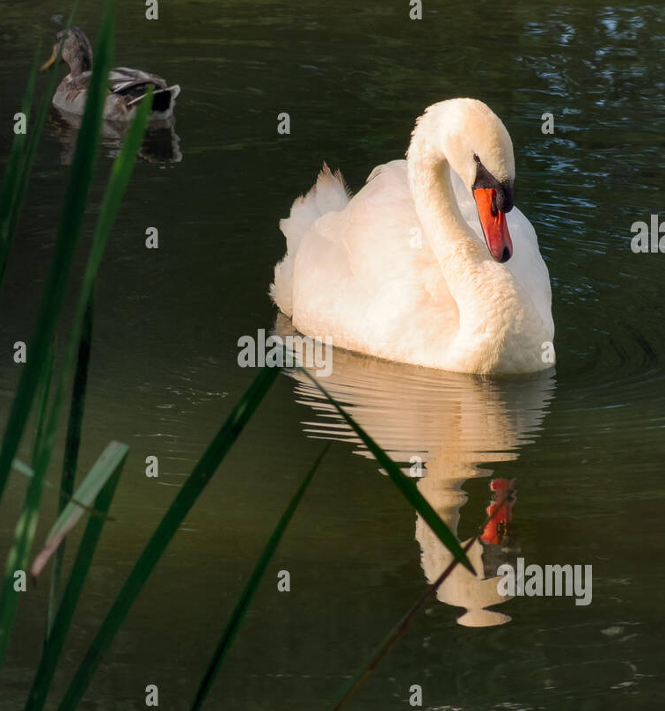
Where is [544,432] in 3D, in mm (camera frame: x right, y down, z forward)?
(693, 253, 6067)

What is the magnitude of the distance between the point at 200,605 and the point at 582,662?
1029 mm

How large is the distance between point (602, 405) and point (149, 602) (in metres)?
2.01

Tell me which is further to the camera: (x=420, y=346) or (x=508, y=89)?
(x=508, y=89)

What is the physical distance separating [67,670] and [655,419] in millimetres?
2397

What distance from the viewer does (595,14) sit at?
1133cm

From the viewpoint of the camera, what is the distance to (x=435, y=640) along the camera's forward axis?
473 centimetres

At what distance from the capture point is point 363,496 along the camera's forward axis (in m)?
5.63

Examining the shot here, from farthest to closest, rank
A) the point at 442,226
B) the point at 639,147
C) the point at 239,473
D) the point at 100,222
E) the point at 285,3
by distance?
the point at 285,3 → the point at 639,147 → the point at 442,226 → the point at 239,473 → the point at 100,222

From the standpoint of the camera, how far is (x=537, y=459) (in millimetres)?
5825

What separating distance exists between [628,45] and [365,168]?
97.2 inches

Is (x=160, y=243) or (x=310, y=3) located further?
(x=310, y=3)

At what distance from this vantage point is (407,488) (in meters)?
1.98

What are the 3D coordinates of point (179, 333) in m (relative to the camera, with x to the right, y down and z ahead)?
(-0.57, -0.08, 6.90)

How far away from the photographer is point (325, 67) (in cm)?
1045

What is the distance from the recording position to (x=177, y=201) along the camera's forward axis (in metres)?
8.36

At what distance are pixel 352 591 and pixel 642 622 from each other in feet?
2.54

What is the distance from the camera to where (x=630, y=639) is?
4706mm

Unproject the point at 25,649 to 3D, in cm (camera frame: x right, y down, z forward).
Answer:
(-77, 74, 458)

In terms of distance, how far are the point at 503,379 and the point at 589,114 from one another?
320cm

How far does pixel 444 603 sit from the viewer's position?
496 cm

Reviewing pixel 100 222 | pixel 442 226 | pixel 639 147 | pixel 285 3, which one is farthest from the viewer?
pixel 285 3
